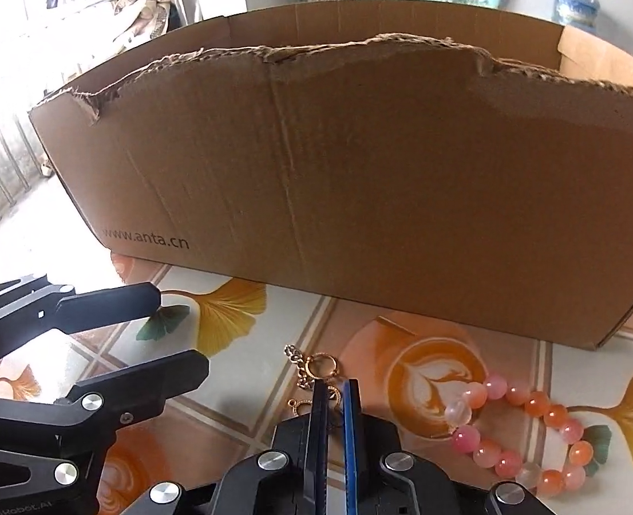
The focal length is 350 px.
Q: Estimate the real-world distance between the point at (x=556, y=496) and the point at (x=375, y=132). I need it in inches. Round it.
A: 5 inches
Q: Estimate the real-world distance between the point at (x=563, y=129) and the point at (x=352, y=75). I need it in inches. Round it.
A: 2 inches
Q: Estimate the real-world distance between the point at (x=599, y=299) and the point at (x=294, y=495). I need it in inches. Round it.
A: 5 inches
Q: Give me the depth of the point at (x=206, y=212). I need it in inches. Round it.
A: 6 inches
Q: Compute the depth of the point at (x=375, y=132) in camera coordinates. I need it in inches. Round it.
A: 3 inches
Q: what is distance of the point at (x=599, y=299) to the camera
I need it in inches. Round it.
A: 4 inches
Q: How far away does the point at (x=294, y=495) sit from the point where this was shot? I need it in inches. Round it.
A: 3 inches
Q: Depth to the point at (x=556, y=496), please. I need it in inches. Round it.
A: 3 inches
